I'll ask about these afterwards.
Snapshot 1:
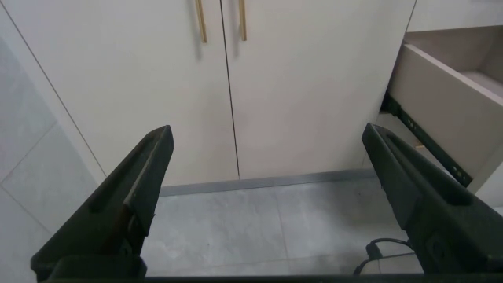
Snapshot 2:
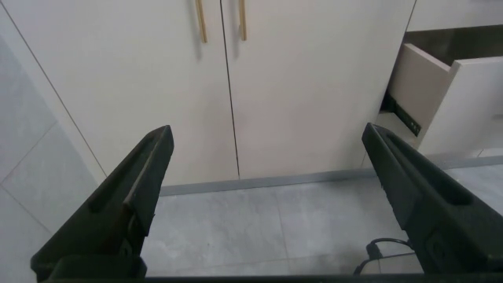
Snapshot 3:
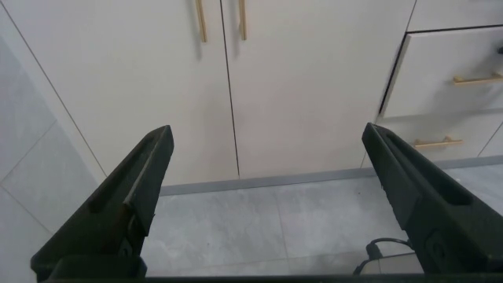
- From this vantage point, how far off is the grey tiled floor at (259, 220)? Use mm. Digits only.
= 878
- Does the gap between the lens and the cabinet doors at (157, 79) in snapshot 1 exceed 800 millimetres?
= no
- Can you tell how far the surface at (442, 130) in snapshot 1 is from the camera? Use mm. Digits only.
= 529
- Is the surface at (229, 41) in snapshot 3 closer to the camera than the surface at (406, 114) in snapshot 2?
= yes
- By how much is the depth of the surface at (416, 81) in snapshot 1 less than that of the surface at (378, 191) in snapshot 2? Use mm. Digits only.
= 339
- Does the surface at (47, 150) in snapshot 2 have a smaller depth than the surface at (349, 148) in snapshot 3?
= yes
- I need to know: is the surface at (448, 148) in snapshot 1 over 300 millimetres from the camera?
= yes
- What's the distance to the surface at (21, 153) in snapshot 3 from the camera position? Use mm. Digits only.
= 503
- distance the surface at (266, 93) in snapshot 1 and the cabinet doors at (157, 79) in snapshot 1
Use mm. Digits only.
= 264
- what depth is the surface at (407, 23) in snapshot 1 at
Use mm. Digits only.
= 563
